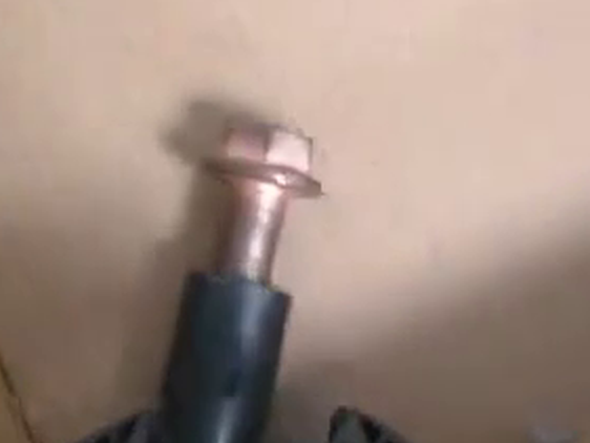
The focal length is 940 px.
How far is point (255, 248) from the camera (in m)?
0.159
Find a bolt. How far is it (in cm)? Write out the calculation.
Location: (265, 162)
Opposite edges: (260, 125), (272, 269)
Size in pixels = sqrt((272 - 260)**2 + (269 - 125)**2) = 144 px
Actual size ~ 2.5 cm
Distance = focal length * actual size / size in pixels = 940 * 2.5 / 144 = 16.3 cm
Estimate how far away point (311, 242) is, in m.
0.167
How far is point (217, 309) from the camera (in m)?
0.154
